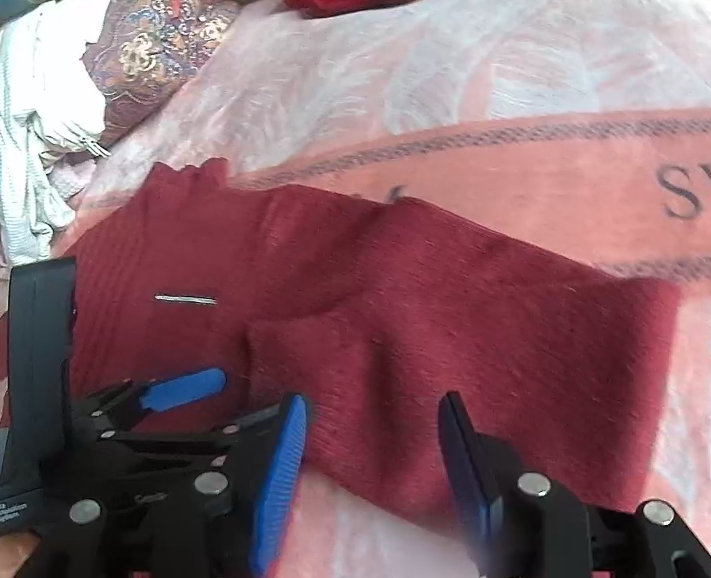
front-most of the spot at pixel (529, 39), the spot at pixel (397, 390): the spot at pixel (397, 390)
camera depth of the spot at pixel (489, 457): 8.4 centimetres
depth to the spot at pixel (554, 265): 20.6 centimetres
the spot at pixel (710, 196)–the spot at pixel (40, 337) distance: 34.2 centimetres
camera range to the spot at pixel (710, 196): 18.8 centimetres
front-most of the spot at pixel (303, 154), the spot at pixel (40, 337): the spot at pixel (40, 337)
